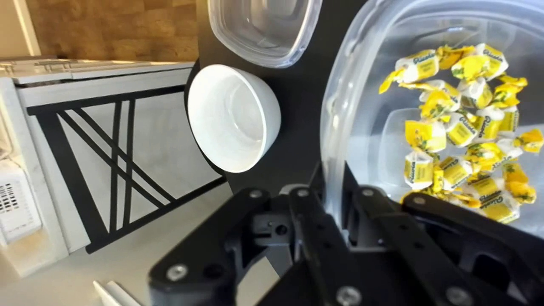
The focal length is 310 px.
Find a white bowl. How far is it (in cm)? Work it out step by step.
Position in the image: (233, 119)
Edges: (187, 97), (274, 140)
Apparent size = √((274 - 187)² + (140 - 97)²) = 97 px
True size ≈ 15.3 cm
Distance from the camera = focal length × true size / apparent size = 310 × 15.3 / 97 = 48.9 cm
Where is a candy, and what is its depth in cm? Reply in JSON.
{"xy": [461, 129], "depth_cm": 19.4}
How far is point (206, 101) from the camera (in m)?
0.490
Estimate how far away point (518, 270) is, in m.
0.092
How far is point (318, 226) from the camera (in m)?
0.098
